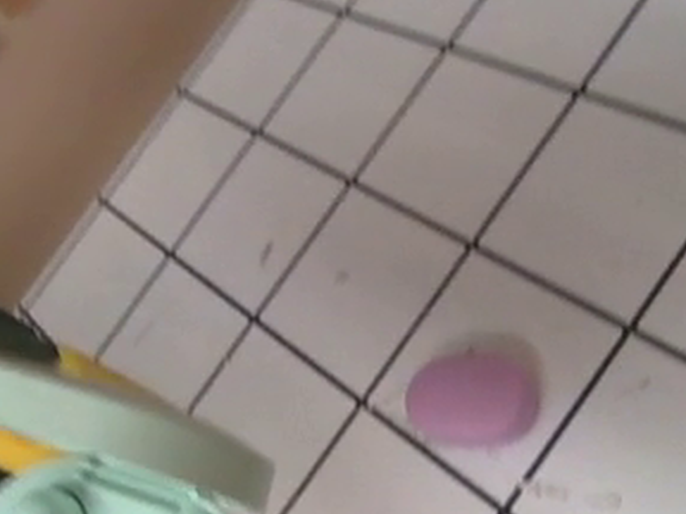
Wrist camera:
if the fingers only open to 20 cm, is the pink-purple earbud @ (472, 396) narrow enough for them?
yes
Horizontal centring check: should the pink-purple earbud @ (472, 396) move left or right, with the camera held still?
left
